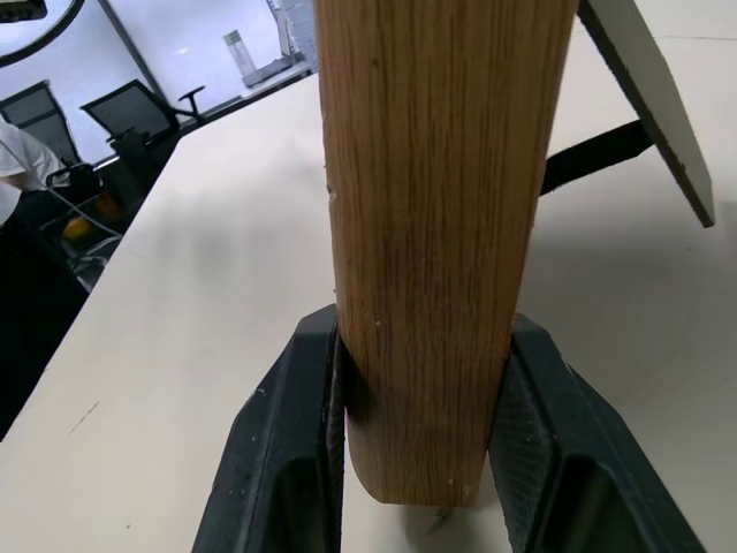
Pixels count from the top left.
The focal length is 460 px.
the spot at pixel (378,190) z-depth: 6.1 cm.
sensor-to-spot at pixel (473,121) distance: 5.7 cm.
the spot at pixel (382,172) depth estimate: 6.0 cm.
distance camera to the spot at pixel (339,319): 7.3 cm.
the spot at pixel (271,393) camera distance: 6.5 cm.
